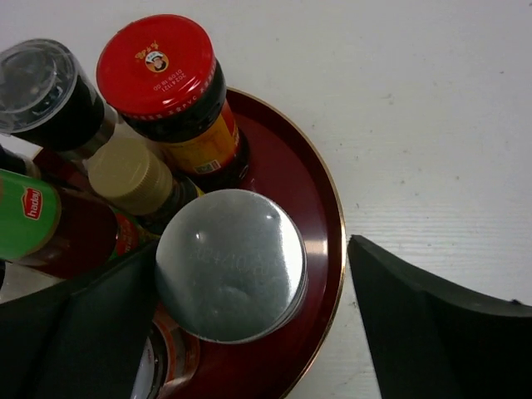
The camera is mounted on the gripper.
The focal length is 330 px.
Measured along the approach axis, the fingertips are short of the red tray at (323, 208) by nine centimetres.
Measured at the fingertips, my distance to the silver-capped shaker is four centimetres.
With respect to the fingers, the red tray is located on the right.
